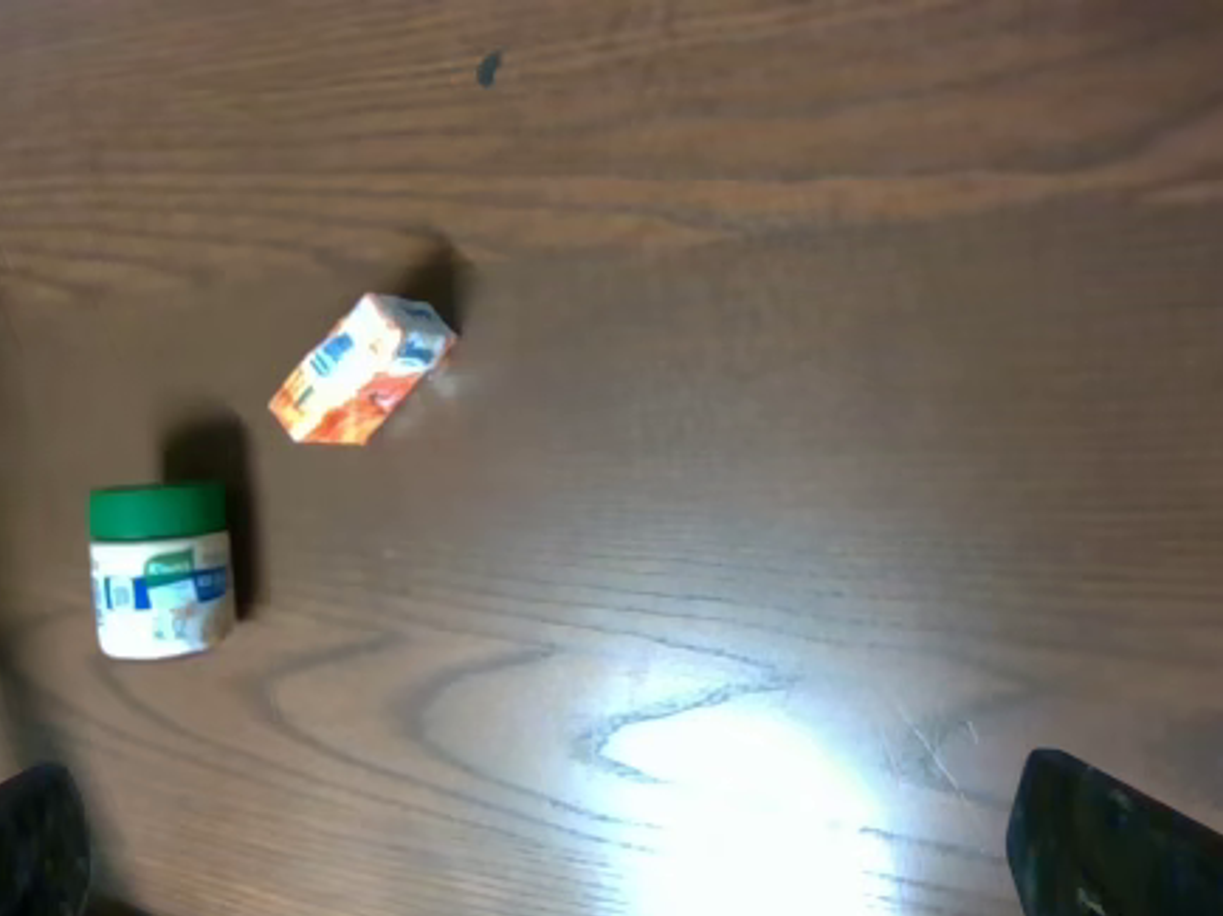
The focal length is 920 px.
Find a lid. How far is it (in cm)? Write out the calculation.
Location: (136, 511)
Opposite edges: (88, 516), (223, 508)
Span in the image = sqrt((223 - 88)**2 + (516 - 508)**2) = 135 px
Real span ~ 6.4 cm
Distance from the camera = focal length * real span / span in the image = 920 * 6.4 / 135 = 43.6 cm
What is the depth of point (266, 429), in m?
0.476
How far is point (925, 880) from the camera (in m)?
0.373
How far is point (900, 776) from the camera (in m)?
0.372
